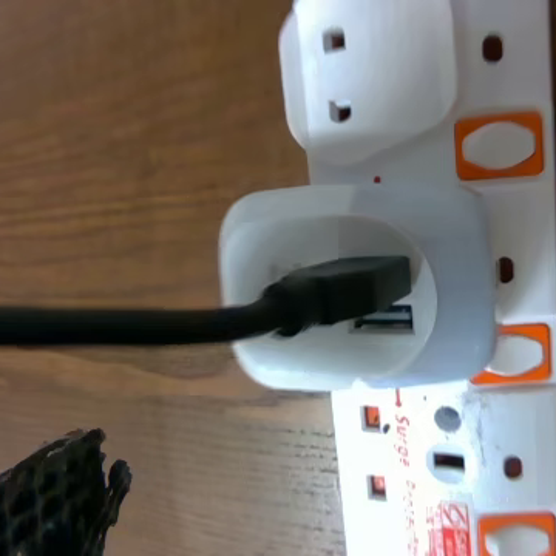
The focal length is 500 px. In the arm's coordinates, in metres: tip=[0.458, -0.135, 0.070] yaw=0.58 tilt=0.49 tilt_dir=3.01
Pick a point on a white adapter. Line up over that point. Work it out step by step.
White adapter: pixel (292, 229)
Where the gripper would land: (405, 376)
Error right in the image ~ -0.018 m
Error up in the image ~ 0.043 m
Image right, in the arm's axes = (cos(yaw), sin(yaw)) = (cos(0.58), sin(0.58)) = (0.836, 0.548)
Image up, in the arm's axes = (-sin(yaw), cos(yaw)) = (-0.548, 0.836)
Move = error right * image right + error up * image up = -0.018 * (0.836, 0.548) + 0.043 * (-0.548, 0.836) = (-0.039, 0.026) m
Target = tip + move = (0.458, -0.135) + (-0.039, 0.026) = (0.419, -0.109) m
Distance to move = sqrt((-0.039)**2 + 0.026**2) = 0.047 m
Lined up already (within 0.02 m)? 0.047 >= 0.02, so no
